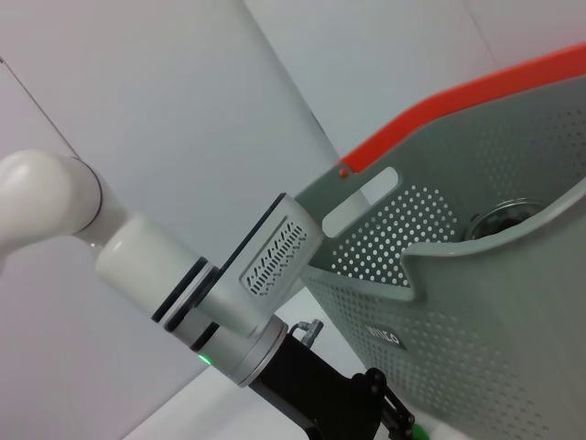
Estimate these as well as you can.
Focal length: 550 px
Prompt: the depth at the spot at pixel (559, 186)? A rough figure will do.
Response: 0.53 meters

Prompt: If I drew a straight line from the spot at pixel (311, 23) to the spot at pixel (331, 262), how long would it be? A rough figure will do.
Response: 0.37 meters

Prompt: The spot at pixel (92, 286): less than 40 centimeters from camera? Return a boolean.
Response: false

